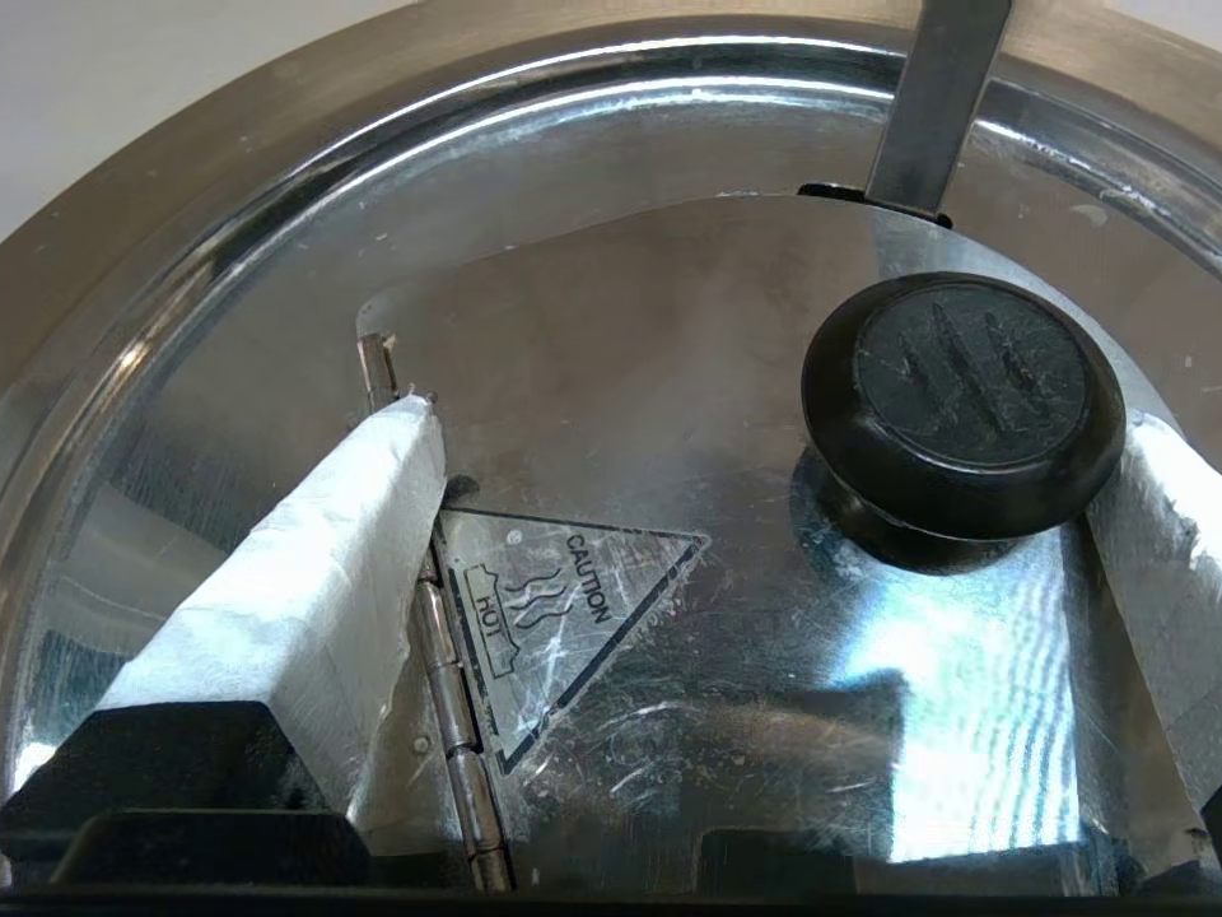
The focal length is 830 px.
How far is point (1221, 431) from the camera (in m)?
0.135
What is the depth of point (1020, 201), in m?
0.160
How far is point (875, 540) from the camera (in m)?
0.099
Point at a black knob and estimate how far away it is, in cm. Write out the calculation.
Location: (962, 399)
Edges: (803, 406), (1122, 406)
Apparent size = 1122 - 803 = 319 px
Real size ≈ 3.4 cm
Depth = focal length × real size / apparent size = 830 × 3.4 / 319 = 8.8 cm
